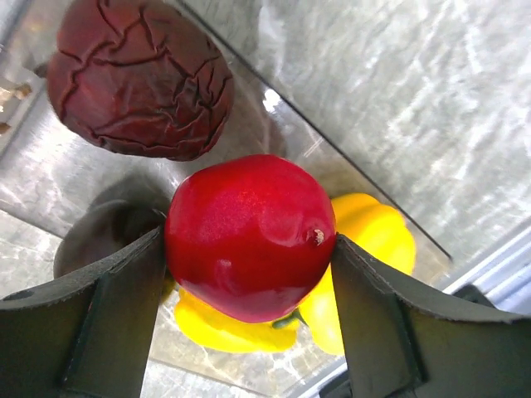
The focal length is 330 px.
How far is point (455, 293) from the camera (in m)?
0.306
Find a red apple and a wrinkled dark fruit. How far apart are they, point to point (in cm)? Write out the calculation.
Red apple: pixel (250, 225), depth ≈ 11.5 cm
Wrinkled dark fruit: pixel (137, 79), depth ≈ 10.6 cm
Gap across the image ≈ 6.1 cm
Depth gap = 11.5 - 10.6 = 0.9 cm
Straight-line distance = √(gap across the image² + depth gap²) = √(6.1² + 0.9²) = 6.2 cm
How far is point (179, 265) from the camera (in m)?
0.124
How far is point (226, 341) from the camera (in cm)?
20.5
